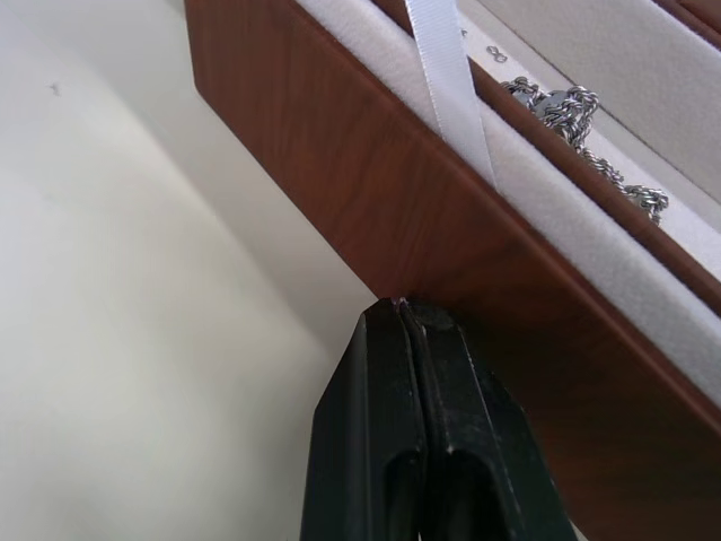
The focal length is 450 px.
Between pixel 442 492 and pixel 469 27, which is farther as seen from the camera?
pixel 469 27

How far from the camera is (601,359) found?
0.068 metres

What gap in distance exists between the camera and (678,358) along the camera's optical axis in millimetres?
66

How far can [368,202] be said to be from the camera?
9.1 cm

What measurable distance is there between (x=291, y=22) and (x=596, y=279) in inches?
2.75

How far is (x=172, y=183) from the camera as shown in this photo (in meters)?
0.118

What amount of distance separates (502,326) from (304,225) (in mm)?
60

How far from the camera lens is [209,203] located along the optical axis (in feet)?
0.386

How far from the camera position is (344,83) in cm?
7.9

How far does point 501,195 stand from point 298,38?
4.8 cm

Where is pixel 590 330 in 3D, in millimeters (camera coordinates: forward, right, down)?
(67, 35, 9)

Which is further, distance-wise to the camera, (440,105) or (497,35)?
(497,35)

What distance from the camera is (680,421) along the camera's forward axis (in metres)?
0.067

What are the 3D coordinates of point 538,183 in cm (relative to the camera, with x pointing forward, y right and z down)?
(6.7, 2.7, -1.3)

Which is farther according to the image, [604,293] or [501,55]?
[501,55]

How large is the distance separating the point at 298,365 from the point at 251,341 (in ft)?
0.040

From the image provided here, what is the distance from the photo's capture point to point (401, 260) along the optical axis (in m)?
0.092
